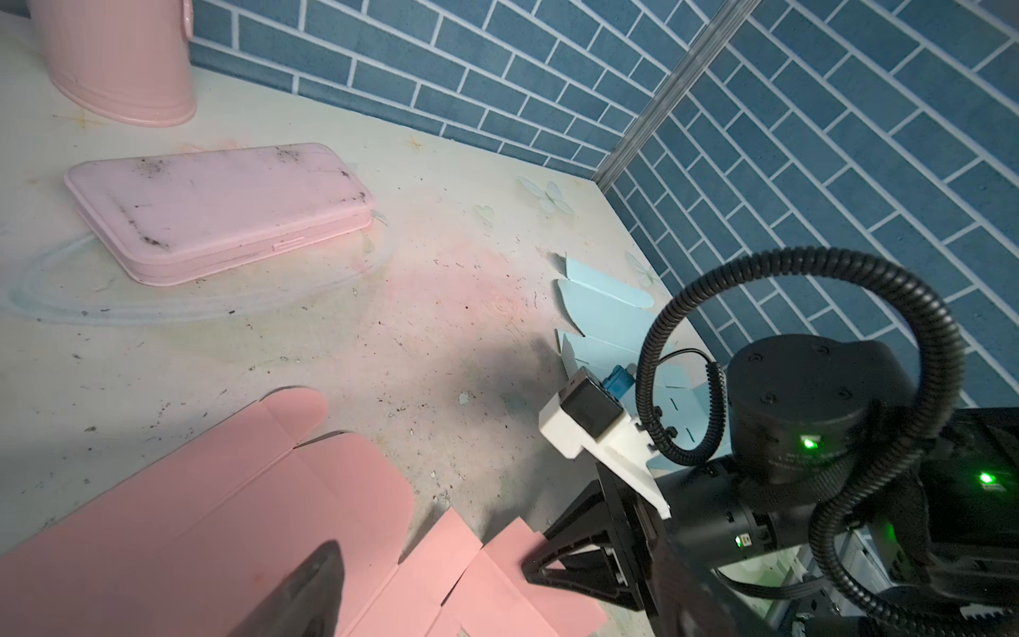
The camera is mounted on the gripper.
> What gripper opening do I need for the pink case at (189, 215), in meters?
Roughly 0.100 m
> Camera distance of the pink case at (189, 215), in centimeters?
Roughly 26.0 cm
